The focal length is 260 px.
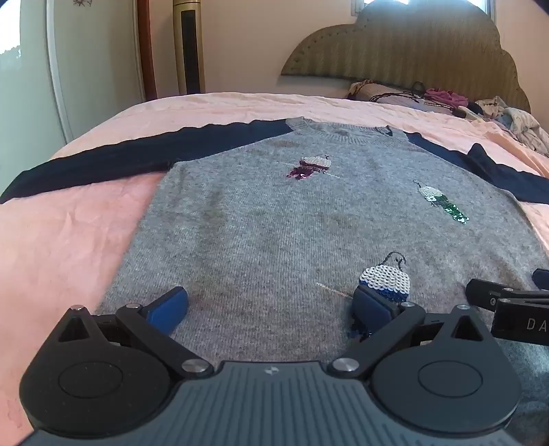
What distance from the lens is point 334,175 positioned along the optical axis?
0.262 metres

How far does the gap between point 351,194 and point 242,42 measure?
1290mm

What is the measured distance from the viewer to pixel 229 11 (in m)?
0.969

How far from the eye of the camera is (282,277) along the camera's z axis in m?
0.153

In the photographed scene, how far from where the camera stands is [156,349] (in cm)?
6.6

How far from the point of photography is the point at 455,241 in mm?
177

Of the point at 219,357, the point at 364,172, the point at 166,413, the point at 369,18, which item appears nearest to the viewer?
the point at 166,413

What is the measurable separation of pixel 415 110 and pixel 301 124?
1.398 feet

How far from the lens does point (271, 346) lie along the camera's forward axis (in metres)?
0.118

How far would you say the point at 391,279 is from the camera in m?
0.150

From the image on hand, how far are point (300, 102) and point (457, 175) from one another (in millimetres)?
375

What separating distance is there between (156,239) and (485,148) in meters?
0.619

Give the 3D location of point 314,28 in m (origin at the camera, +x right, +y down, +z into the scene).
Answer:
(0.227, -1.036, 1.030)

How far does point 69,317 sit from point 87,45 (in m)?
1.126

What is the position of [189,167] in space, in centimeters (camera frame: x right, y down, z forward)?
(-8.5, -6.2, 25.6)

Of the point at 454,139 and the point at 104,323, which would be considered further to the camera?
the point at 454,139

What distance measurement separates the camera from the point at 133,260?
0.509 ft

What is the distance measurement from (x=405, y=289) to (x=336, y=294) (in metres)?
0.047

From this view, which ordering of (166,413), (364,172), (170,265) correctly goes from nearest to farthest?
(166,413)
(170,265)
(364,172)

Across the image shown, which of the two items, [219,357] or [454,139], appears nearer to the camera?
[219,357]

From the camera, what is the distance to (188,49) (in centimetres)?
92.9

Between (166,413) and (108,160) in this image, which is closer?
(166,413)

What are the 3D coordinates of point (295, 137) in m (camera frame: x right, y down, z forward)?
(0.034, -0.124, 0.339)
